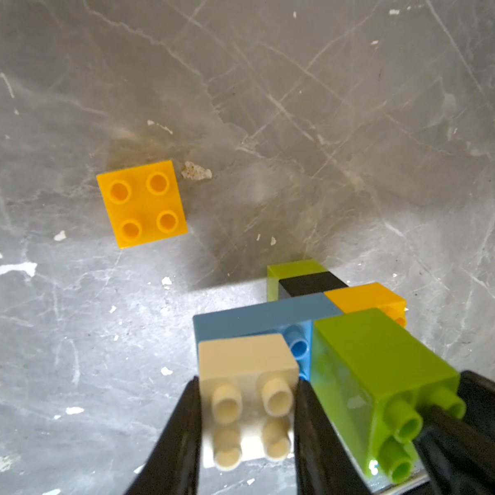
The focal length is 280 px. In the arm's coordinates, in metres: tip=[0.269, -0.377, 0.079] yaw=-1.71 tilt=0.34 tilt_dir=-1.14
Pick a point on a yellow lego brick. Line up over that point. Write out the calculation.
Yellow lego brick: pixel (140, 191)
Going straight down, the gripper lands at: (242, 398)
Error right in the image: about -0.030 m
Error up in the image: about 0.061 m
Image right, in the arm's axes = (cos(yaw), sin(yaw)) = (cos(-1.71), sin(-1.71)) = (-0.139, -0.990)
Image up, in the arm's axes = (-sin(yaw), cos(yaw)) = (0.990, -0.139)
Move = error right * image right + error up * image up = -0.030 * (-0.139, -0.990) + 0.061 * (0.990, -0.139) = (0.065, 0.021) m
New position = tip + move = (0.269, -0.377) + (0.065, 0.021) = (0.334, -0.356) m
Length of the move = sqrt(0.065^2 + 0.021^2) = 0.068 m
Lined up to begin with (within 0.02 m)? 0.068 >= 0.02, so no
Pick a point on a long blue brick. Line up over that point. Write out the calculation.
Long blue brick: pixel (286, 317)
Going straight down, the gripper lands at: (242, 398)
Error right in the image: about 0.026 m
Error up in the image: about 0.013 m
Image right, in the arm's axes = (cos(yaw), sin(yaw)) = (cos(-1.71), sin(-1.71)) = (-0.139, -0.990)
Image up, in the arm's axes = (-sin(yaw), cos(yaw)) = (0.990, -0.139)
Move = error right * image right + error up * image up = 0.026 * (-0.139, -0.990) + 0.013 * (0.990, -0.139) = (0.009, -0.028) m
New position = tip + move = (0.269, -0.377) + (0.009, -0.028) = (0.278, -0.405) m
Length of the move = sqrt(0.009^2 + (-0.028)^2) = 0.029 m
Lined up to begin with (within 0.02 m)? 0.029 >= 0.02, so no
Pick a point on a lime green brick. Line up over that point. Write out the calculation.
Lime green brick: pixel (379, 378)
Going straight down, the gripper lands at: (242, 398)
Error right in the image: about 0.038 m
Error up in the image: about 0.014 m
Image right, in the arm's axes = (cos(yaw), sin(yaw)) = (cos(-1.71), sin(-1.71)) = (-0.139, -0.990)
Image up, in the arm's axes = (-sin(yaw), cos(yaw)) = (0.990, -0.139)
Move = error right * image right + error up * image up = 0.038 * (-0.139, -0.990) + 0.014 * (0.990, -0.139) = (0.009, -0.040) m
New position = tip + move = (0.269, -0.377) + (0.009, -0.040) = (0.278, -0.417) m
Length of the move = sqrt(0.009^2 + (-0.040)^2) = 0.041 m
Lined up to begin with (within 0.02 m)? 0.041 >= 0.02, so no
